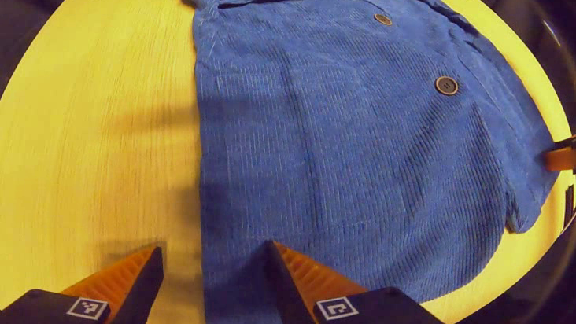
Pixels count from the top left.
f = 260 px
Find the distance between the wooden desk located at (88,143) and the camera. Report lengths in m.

0.159 m

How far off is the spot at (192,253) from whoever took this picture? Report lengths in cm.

13.9 cm

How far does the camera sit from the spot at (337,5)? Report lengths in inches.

9.1 in

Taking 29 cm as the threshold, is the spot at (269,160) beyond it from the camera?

Nope

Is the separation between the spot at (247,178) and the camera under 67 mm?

Nope

